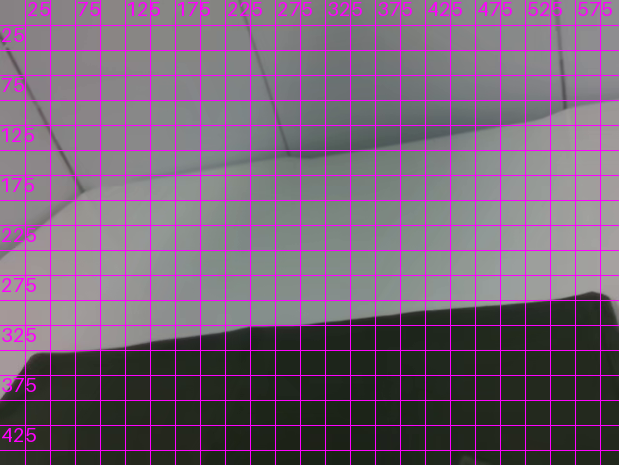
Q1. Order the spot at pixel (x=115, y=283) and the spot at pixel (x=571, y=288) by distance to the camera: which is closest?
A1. The spot at pixel (x=571, y=288)

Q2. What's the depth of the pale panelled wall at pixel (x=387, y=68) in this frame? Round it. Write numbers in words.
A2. Thirty-one inches

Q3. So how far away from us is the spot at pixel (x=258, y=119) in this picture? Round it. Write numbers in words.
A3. Thirty-five inches

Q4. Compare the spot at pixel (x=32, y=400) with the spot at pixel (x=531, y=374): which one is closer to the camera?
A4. The spot at pixel (x=531, y=374)

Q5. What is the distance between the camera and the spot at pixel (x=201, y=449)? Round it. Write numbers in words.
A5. Sixteen inches

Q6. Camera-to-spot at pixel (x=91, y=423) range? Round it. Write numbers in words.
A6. Nineteen inches

